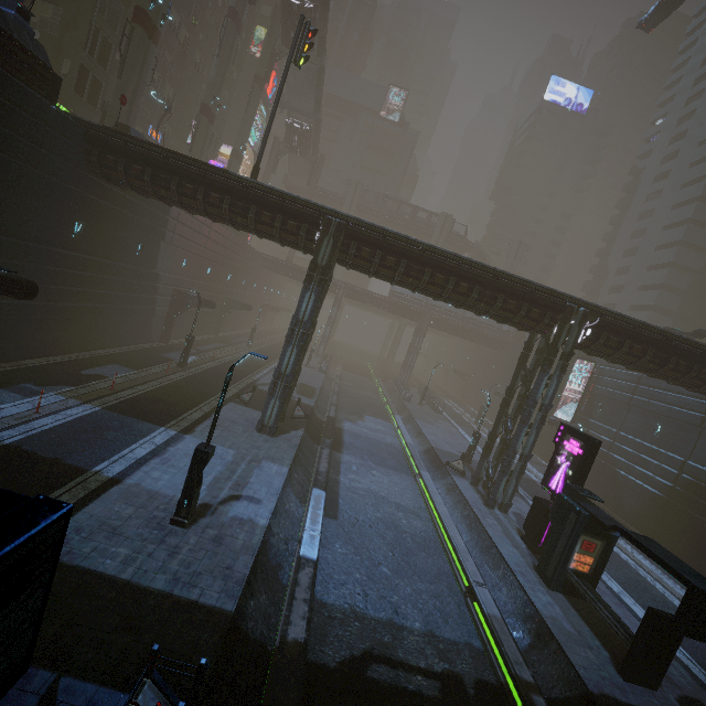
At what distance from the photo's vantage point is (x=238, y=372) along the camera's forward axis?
30.1m

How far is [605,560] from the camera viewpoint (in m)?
13.9

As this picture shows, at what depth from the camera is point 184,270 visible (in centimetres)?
3153

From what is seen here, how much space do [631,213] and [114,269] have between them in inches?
2863

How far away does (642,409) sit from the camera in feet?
92.1

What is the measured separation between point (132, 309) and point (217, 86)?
2459 cm

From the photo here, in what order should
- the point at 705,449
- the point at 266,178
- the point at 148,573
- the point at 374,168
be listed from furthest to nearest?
the point at 374,168 → the point at 266,178 → the point at 705,449 → the point at 148,573

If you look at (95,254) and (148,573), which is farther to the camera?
(95,254)

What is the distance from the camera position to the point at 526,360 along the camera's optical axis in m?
21.6

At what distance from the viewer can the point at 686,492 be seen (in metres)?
22.8

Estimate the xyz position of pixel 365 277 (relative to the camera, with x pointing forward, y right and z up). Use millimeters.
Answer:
(76875, 2763, 16456)

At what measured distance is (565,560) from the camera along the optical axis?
545 inches

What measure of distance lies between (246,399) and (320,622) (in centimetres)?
1469

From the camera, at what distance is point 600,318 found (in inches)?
715

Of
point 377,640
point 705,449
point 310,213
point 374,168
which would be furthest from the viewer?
point 374,168

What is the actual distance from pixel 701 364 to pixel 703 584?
546 inches

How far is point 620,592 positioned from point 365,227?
2053cm

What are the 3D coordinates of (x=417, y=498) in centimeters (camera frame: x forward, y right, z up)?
(2061, 377, -847)

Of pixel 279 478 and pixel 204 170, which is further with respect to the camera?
pixel 204 170

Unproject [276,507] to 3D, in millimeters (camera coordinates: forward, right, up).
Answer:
(13477, -2927, -5917)

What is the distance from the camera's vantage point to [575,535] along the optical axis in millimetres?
13719

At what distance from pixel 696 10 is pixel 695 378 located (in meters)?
81.1
